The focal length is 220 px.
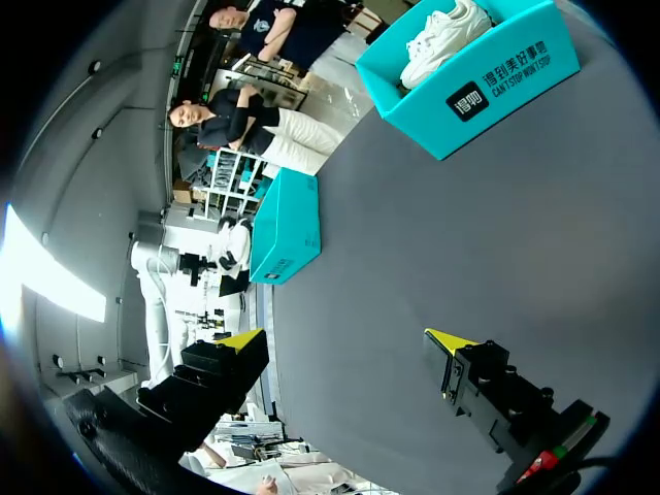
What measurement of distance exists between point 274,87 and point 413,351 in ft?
18.752

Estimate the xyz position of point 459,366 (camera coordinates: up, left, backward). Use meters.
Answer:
(-0.041, -0.042, -0.064)

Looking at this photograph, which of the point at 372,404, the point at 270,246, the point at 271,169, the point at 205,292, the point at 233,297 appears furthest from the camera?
the point at 205,292

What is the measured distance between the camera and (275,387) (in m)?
0.859

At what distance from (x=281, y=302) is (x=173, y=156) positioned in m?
4.686

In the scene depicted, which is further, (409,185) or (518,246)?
(409,185)

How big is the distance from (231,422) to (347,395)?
1954 millimetres

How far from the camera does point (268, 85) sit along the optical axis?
374.9 cm

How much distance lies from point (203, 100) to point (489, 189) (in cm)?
525.0

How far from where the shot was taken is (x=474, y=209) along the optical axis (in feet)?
0.896

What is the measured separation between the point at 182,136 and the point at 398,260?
409.5cm

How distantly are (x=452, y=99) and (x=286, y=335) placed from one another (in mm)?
871

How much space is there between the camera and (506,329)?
209mm

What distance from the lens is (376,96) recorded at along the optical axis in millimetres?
275

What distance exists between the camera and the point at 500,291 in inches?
8.94

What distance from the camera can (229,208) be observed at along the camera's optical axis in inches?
167.98

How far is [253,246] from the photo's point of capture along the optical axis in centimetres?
88.3

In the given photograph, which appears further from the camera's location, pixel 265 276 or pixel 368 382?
pixel 265 276

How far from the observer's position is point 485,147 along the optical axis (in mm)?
257

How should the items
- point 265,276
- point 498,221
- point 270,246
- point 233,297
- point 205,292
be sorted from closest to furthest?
point 498,221 → point 265,276 → point 270,246 → point 233,297 → point 205,292

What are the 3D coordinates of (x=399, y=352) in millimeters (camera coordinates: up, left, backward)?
(-174, -95, -348)

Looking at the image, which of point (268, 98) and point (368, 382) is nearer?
point (368, 382)

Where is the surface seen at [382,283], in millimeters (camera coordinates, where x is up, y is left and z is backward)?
(-57, -69, -413)
